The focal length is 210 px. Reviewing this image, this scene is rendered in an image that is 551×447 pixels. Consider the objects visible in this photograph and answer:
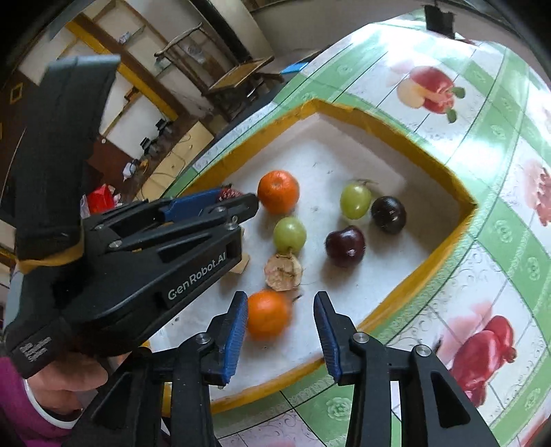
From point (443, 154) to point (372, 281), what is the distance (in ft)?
0.473

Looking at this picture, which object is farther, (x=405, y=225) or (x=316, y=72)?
(x=316, y=72)

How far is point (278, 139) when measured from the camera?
0.205 m

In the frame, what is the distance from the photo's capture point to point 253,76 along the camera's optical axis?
1.029 m

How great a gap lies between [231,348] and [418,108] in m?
0.265

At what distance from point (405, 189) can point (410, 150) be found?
0.037 m

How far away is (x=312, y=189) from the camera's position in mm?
184

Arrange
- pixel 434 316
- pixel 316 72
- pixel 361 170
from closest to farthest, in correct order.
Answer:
pixel 434 316 < pixel 361 170 < pixel 316 72

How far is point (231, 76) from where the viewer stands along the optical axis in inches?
43.44

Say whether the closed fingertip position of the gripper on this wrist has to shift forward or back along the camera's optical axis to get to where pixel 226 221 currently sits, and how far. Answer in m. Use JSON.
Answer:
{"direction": "back", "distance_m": 0.019}

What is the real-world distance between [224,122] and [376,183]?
6.133ft

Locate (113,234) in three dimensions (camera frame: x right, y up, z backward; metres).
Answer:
(-0.081, 0.005, -0.082)

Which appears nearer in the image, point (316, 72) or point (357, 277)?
point (357, 277)

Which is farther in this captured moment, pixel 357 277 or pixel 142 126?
pixel 142 126

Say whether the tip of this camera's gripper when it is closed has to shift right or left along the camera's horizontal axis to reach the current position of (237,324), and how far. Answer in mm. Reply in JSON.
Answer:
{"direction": "left", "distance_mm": 20}

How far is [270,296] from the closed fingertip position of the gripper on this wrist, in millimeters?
13

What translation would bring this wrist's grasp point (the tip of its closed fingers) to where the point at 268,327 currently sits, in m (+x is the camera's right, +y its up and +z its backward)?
(-0.007, -0.019, -0.005)

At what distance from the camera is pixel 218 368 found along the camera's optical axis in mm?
66

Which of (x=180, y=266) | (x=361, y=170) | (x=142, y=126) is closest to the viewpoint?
(x=180, y=266)

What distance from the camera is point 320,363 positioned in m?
0.097

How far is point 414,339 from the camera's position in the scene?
114mm

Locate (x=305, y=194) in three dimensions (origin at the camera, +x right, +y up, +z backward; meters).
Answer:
(0.025, 0.045, -0.185)

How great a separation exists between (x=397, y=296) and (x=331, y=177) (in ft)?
0.389

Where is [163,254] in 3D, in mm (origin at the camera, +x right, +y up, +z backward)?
(-44, -4, -74)

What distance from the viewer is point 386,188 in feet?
0.509

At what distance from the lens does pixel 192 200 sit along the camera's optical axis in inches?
5.86

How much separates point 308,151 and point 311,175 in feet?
0.103
